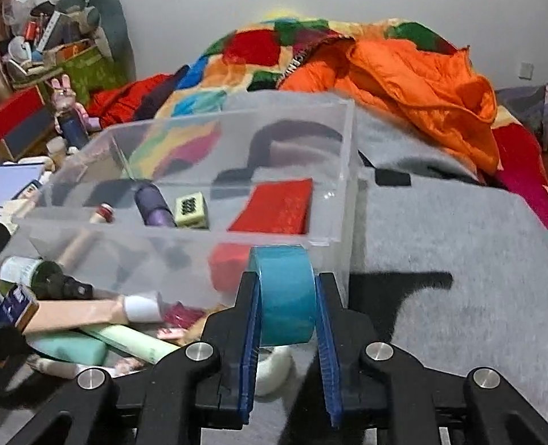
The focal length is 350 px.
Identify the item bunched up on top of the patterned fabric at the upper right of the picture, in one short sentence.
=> It is a piece of bright orange fabric.
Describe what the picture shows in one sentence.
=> A gripper holds a teal object in front of a translucent plastic bin with a few items inside, with assorted clutter to the left and colorful fabrics piled behind on a grey surface.
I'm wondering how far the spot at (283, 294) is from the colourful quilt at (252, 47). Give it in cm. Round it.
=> 85 centimeters
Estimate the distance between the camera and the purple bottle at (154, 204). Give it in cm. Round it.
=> 29 centimeters
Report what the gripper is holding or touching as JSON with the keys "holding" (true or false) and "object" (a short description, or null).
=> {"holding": true, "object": "teal blue object with a flat, rounded-edged face"}
